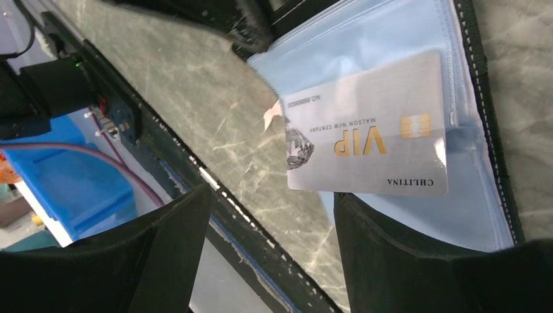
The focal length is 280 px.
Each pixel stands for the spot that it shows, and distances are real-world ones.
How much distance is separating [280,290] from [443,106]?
0.276 metres

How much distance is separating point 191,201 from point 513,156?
0.134 meters

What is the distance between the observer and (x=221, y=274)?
0.417 m

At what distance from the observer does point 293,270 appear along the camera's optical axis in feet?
0.908

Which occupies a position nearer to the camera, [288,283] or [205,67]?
[205,67]

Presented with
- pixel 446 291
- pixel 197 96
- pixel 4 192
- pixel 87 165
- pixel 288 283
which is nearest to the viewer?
pixel 446 291

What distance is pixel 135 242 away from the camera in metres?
0.074

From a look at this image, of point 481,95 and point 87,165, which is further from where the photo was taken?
point 87,165

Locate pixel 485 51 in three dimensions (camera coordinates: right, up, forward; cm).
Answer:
(7.7, 3.9, 10.5)

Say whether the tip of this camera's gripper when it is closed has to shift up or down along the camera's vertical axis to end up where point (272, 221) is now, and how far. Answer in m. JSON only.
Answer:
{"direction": "down", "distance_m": 0.042}

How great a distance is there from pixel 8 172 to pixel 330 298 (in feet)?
2.742

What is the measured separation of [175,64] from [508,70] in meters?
0.227

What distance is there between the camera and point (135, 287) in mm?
73

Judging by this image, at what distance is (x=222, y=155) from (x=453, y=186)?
19.2 cm

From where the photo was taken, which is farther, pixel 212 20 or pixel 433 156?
pixel 212 20

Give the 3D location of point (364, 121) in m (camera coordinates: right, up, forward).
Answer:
(0.035, 0.014, 0.121)

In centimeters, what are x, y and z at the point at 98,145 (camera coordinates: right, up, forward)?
(-32.9, 1.8, 50.3)

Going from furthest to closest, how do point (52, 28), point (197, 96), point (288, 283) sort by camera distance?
1. point (52, 28)
2. point (288, 283)
3. point (197, 96)

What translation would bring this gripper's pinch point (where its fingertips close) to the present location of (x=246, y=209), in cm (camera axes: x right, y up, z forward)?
(-2.9, -3.5, 13.1)

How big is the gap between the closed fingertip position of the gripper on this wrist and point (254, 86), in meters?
0.080

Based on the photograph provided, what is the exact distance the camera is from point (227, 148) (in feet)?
0.820

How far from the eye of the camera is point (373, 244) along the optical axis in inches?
3.19

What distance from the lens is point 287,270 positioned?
28.5 centimetres

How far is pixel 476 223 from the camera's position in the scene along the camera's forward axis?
0.399 ft

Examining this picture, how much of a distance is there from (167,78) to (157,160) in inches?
5.28

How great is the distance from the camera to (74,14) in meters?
0.326

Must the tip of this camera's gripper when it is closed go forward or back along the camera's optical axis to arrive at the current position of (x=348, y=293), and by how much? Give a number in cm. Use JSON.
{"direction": "back", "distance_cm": 3.6}
